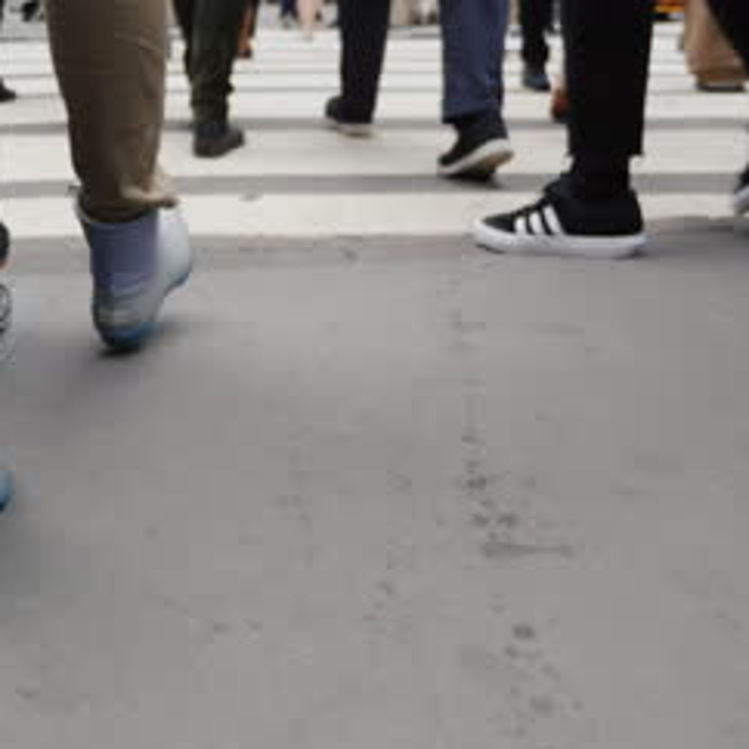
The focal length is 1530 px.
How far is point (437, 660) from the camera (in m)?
1.32
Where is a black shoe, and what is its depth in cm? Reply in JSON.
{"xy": [567, 227], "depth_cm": 227.2}
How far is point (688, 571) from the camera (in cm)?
141.6
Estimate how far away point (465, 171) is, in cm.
281.5
